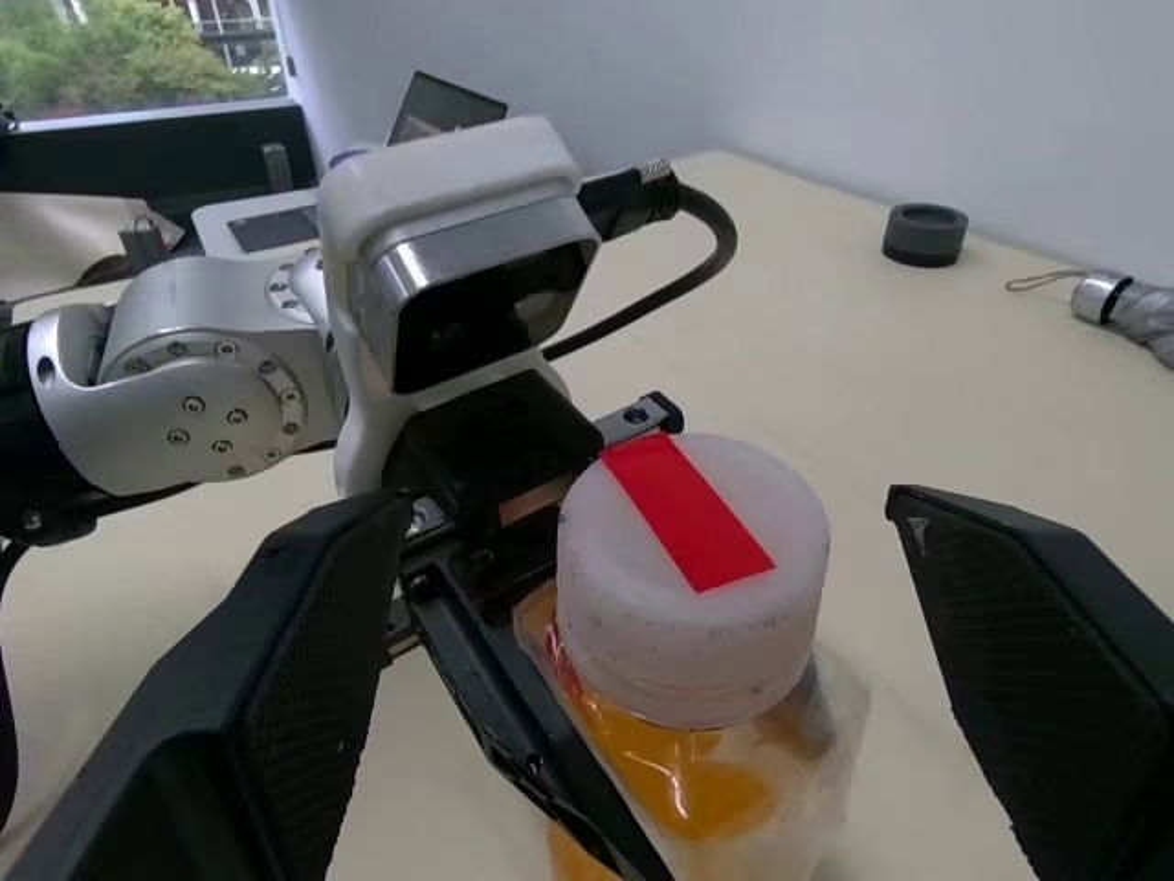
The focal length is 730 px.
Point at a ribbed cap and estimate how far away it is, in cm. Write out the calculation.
Pixel: (688, 650)
Opposite edges: (558, 581), (824, 581)
Size in pixels = 824 - 558 = 266 px
Real size ≈ 3.7 cm
Depth = focal length · real size / size in pixels = 730 · 3.7 / 266 = 10.2 cm
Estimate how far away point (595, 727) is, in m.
0.114
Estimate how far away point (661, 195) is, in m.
0.153
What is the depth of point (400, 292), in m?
0.112
